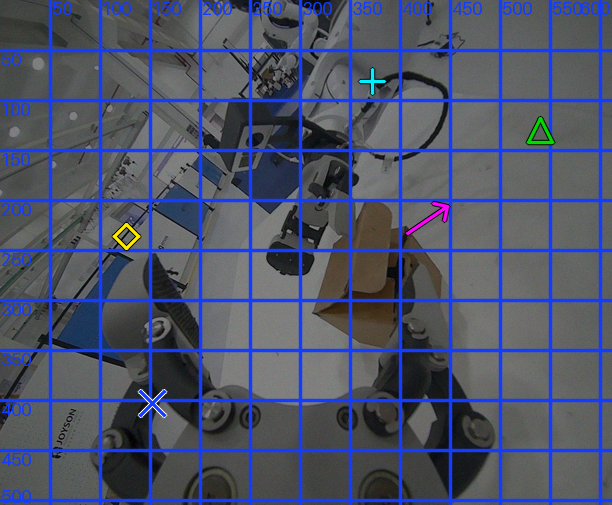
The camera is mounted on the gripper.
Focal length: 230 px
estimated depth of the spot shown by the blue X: 7 centimeters
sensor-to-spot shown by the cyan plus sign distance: 30 centimeters
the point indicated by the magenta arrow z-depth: 27 centimeters
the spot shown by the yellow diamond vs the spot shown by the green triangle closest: the spot shown by the green triangle
